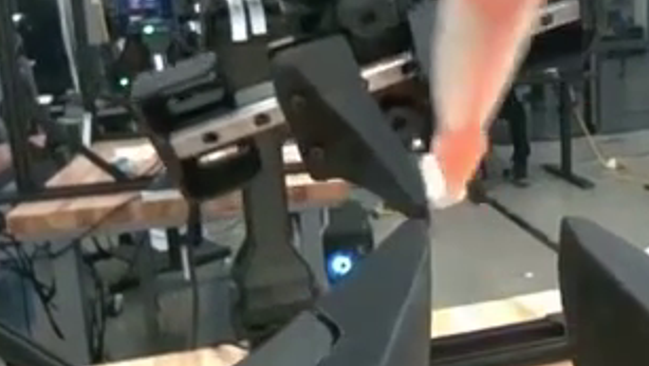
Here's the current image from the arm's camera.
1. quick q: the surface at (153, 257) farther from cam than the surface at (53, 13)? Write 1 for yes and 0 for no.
0
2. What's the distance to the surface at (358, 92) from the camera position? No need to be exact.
0.24 metres.
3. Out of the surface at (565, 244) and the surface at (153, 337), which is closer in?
The surface at (565, 244).
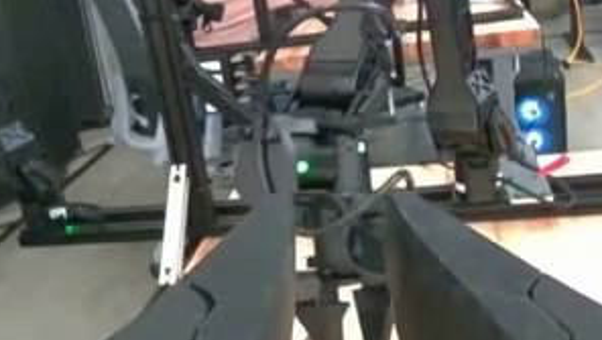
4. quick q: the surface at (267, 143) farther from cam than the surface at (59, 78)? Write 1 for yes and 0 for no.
0
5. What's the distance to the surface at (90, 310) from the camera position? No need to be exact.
2.32 metres.
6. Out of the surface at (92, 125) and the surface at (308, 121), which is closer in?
The surface at (308, 121).
